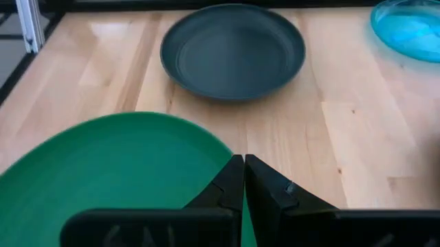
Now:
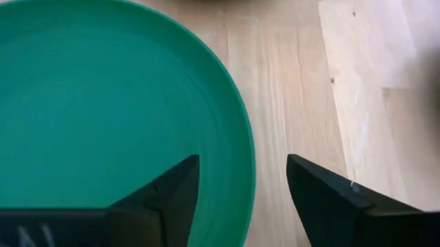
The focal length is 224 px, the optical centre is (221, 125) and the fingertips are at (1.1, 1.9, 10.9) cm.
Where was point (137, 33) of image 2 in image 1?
[178, 136]
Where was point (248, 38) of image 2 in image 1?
[264, 134]
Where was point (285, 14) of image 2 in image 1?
[294, 112]
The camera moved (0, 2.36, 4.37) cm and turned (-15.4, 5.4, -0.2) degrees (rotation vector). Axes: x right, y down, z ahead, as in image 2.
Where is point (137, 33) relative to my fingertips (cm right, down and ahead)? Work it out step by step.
Same point in image 1: (178, 136)
Lens distortion: small
Without the rotation = (178, 136) rotated by (15.4, -5.4, 0.2) degrees = (154, 74)
Parallax in y = 74 − 33 = 41 px
Pixels from centre = 74 − 125 = -51 px
Depth = (focal length × move down − pixels from centre × move ahead) ÷ parallax = (224 × 2.36 − (-51) × 4.37) ÷ 41 = (528.64 − (-222.87)) ÷ 41 = 751.51 ÷ 41 = 18.3 cm
Right of the camera = (x − centre x) × depth ÷ focal length = (137 − 221) × 18.3 ÷ 224 = -6.9 cm
Down from the camera = (y − centre y) × depth ÷ focal length = (33 − 125) × 18.3 ÷ 224 = -7.5 cm
Offset = (right, down, depth) − fingertips = (-6.9, -7.5, 18.3) − (1.1, 1.9, 10.9) = (-8.0, -9.4, 7.4) cm
Would closing now pinch that exact spot? no
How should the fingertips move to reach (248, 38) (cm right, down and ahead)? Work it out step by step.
Same point in image 1: (264, 134)
Lens distortion: small
Without the rotation = (264, 134) rotated by (15.4, -5.4, 0.2) degrees = (243, 73)
Parallax in y = 73 − 38 = 35 px
Pixels from centre = 73 − 125 = -52 px
Depth = (focal length × move down − pixels from centre × move ahead) ÷ parallax = (224 × 2.36 − (-52) × 4.37) ÷ 35 = (528.64 − (-227.24)) ÷ 35 = 755.88 ÷ 35 = 21.6 cm
Right of the camera = (x − centre x) × depth ÷ focal length = (248 − 221) × 21.6 ÷ 224 = 2.6 cm
Down from the camera = (y − centre y) × depth ÷ focal length = (38 − 125) × 21.6 ÷ 224 = -8.4 cm
Offset = (right, down, depth) − fingertips = (2.6, -8.4, 21.6) − (1.1, 1.9, 10.9) = (1.5, -10.3, 10.7) cm
Would closing now pinch that exact spot? no
